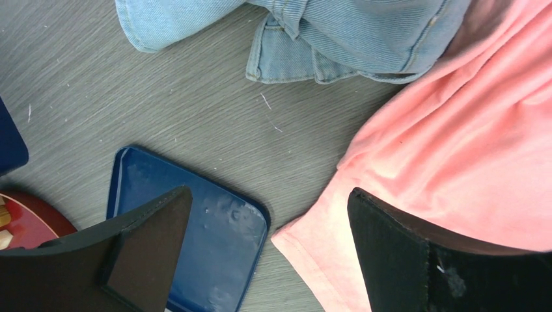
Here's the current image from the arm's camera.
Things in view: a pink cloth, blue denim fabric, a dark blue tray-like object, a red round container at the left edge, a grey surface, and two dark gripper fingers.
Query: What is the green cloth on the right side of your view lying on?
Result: The cloth on the right is pink, not green, and it is lying on a grey surface.
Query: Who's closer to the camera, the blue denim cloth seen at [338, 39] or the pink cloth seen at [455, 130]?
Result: the blue denim cloth
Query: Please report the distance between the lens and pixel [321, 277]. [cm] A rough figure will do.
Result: 27cm
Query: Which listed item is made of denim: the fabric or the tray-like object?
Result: Fabric
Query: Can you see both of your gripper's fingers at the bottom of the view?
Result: Yes, both dark gripper fingers are visible at the bottom.
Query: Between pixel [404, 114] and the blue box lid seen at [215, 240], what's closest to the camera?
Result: pixel [404, 114]
